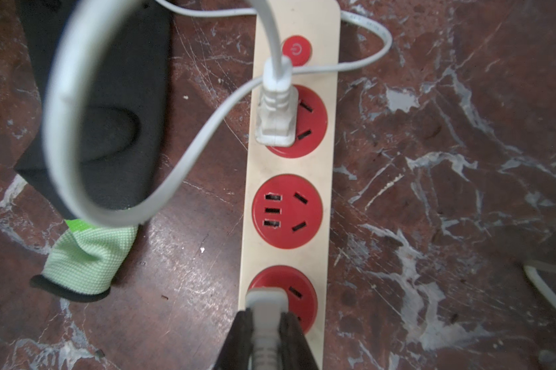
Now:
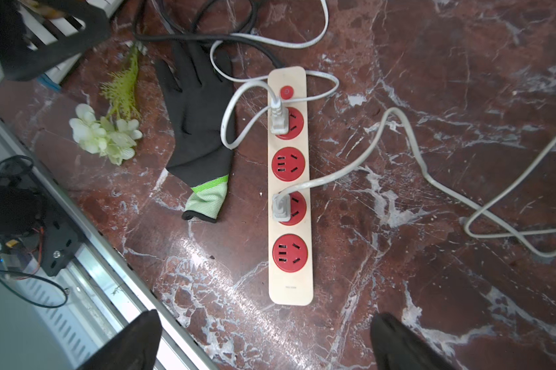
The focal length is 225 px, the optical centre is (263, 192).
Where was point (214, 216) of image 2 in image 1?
[99, 290]
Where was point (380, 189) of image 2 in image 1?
[417, 278]
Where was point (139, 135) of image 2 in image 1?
out of view
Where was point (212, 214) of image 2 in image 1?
[91, 288]
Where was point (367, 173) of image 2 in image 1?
[399, 245]
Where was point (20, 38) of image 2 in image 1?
moved
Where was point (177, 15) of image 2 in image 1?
out of view
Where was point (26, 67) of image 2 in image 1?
moved
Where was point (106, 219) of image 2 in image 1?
out of view
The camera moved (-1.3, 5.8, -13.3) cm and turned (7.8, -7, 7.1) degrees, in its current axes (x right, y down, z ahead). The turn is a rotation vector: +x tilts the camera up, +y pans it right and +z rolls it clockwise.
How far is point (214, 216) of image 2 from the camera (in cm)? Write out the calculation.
Same point in image 1: (99, 290)
Lens distortion: small, but non-square pixels can throw off triangulation
Depth ≈ 26.9 cm
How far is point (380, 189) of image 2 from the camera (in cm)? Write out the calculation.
Same point in image 1: (417, 278)
Lens distortion: small
With the camera's turn undone = (417, 278) rotated by (-7.8, 7, -7.1) degrees = (487, 301)
Disparity in y = 301 - 189 = 112 px
Pixels from centre = 301 - 192 = 109 px
Depth = (focal length * move down - pixels from centre * move ahead) / disparity = (225 * 5.8 - 109 * (-13.3)) / 112 = (1305 - (-1449.7)) / 112 = 2754.7 / 112 = 24.6 cm
